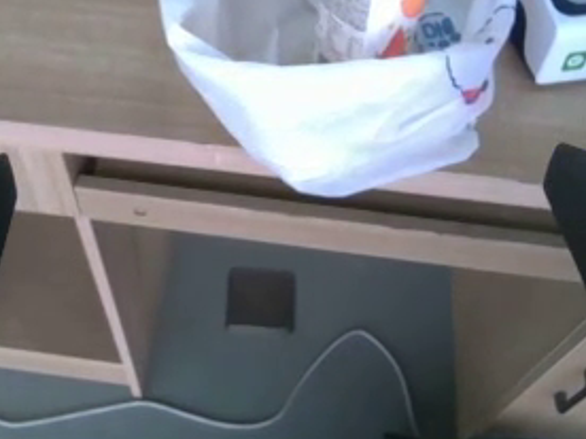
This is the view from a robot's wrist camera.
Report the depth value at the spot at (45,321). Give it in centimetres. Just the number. 98.4
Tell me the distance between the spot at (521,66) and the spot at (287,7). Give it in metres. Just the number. 0.180
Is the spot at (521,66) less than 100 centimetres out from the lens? Yes.
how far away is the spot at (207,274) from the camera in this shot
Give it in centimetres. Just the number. 118.2
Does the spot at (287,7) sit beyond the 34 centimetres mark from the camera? Yes.
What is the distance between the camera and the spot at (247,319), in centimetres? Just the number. 114.8
